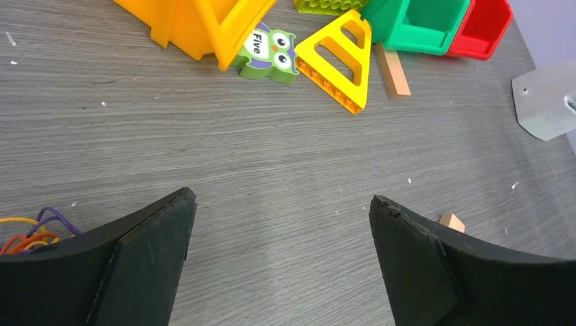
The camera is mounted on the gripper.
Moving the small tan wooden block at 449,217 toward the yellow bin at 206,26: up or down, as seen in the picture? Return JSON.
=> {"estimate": "up"}
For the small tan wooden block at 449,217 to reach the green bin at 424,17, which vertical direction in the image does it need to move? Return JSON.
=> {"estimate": "up"}
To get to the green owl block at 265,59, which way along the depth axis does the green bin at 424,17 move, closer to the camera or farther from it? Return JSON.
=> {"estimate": "closer"}
